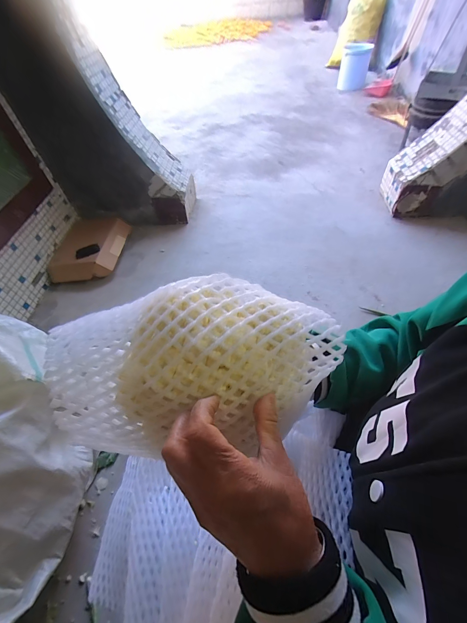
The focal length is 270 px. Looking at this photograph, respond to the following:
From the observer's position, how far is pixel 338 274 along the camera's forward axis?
50.97 inches

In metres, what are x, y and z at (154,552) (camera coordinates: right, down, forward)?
(-0.096, 0.293, 0.324)

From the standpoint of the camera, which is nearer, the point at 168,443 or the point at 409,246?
the point at 168,443

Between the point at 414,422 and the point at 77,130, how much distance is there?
1.53 meters

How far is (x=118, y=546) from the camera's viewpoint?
0.36 metres

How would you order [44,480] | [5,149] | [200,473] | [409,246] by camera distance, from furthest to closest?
[409,246] > [5,149] > [44,480] > [200,473]

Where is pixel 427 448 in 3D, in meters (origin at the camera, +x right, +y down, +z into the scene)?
(0.137, 0.097, 0.188)

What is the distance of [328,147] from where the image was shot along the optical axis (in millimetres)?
2210

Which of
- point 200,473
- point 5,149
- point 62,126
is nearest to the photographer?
point 200,473

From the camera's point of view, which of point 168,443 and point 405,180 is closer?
point 168,443

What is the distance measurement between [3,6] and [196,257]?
40.30 inches

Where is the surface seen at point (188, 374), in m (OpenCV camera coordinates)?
(-0.035, 0.050, 0.211)

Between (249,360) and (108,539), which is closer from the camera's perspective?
(249,360)

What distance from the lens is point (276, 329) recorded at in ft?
0.75

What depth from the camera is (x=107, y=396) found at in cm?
23.3

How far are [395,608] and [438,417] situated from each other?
0.13m

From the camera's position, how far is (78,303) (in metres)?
1.28

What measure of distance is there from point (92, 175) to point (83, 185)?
0.08 metres

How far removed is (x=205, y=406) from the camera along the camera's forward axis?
0.19m

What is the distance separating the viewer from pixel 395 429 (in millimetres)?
234

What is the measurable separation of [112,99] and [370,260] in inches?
54.82

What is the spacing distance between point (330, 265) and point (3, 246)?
4.693ft

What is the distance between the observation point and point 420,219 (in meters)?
1.43
